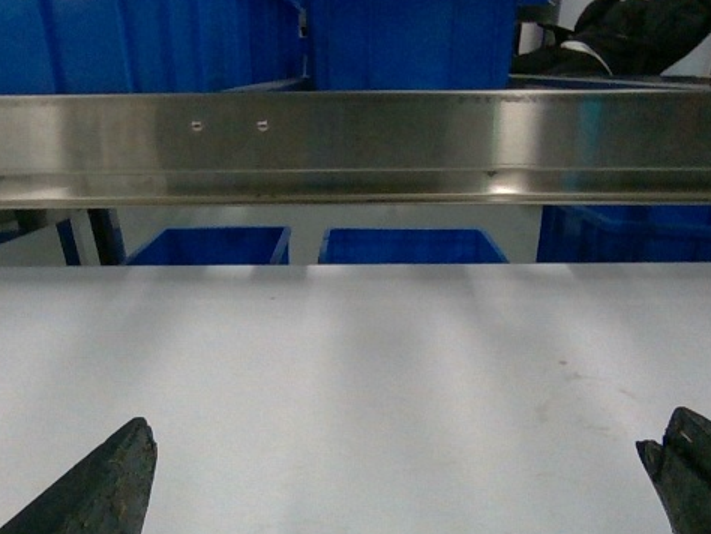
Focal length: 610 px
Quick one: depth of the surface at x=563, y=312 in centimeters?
Seen from the camera, the surface at x=563, y=312 lies at a depth of 54.3 cm.

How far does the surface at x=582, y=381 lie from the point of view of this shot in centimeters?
From the viewpoint of this photo, the surface at x=582, y=381 is 45.1 cm away.

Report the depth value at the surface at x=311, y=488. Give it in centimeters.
In this image, the depth of the surface at x=311, y=488 is roughly 35.9 cm.

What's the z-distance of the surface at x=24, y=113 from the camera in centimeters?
The camera is separated from the surface at x=24, y=113 by 50.9 cm.

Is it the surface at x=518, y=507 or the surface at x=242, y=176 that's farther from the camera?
Comparing the surface at x=518, y=507 with the surface at x=242, y=176, the object at greater depth is the surface at x=242, y=176.

